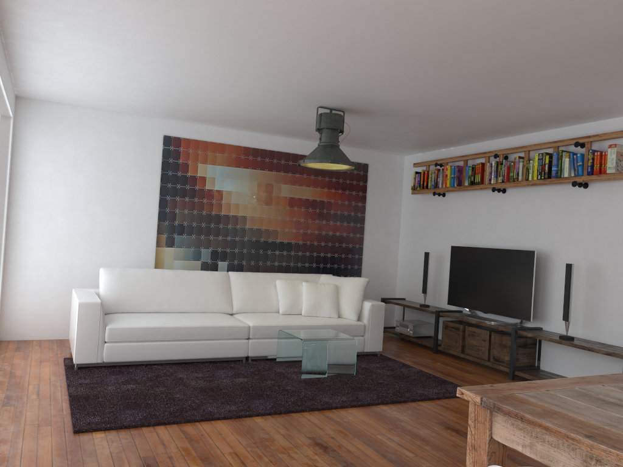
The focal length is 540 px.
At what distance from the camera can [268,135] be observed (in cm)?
676

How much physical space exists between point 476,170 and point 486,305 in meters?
1.53

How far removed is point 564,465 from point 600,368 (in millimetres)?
3712

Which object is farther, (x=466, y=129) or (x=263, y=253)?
(x=263, y=253)

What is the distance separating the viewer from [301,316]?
227 inches

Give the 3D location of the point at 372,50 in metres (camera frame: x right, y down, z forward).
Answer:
(0.40, -1.20, 3.55)

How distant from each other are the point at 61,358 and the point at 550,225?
191 inches

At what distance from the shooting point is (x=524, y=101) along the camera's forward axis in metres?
4.52

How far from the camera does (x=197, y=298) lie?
552cm

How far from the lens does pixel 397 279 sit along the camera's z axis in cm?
766

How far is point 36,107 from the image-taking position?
5614mm

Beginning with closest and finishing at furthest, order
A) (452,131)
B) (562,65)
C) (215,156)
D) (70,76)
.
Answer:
(562,65) → (70,76) → (452,131) → (215,156)

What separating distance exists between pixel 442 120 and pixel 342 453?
346 cm

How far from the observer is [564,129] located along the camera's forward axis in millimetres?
5319

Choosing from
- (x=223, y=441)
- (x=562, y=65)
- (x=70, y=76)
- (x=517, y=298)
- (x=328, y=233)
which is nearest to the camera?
(x=223, y=441)

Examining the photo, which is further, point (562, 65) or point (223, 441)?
point (562, 65)

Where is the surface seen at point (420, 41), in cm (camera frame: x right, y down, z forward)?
(67, -119, 332)

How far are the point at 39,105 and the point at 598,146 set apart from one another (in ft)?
18.2

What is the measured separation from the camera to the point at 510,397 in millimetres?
1903

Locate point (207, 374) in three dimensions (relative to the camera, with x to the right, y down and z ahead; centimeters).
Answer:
(-89, 121, 463)

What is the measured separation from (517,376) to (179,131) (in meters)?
4.49

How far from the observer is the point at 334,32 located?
10.7 feet
